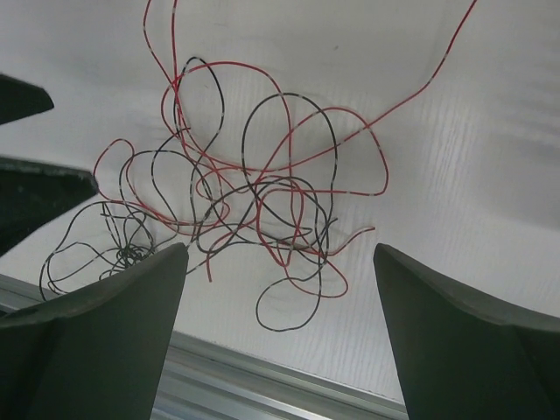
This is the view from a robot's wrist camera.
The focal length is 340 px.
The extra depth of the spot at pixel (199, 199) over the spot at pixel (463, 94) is 2.7 inches.
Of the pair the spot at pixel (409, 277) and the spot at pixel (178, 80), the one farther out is the spot at pixel (178, 80).
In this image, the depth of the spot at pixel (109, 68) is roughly 10.9 inches.
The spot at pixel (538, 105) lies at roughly 8.1 inches from the camera.
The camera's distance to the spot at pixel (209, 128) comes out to 10.5 inches.
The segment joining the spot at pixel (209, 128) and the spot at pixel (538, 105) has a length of 8.7 inches.
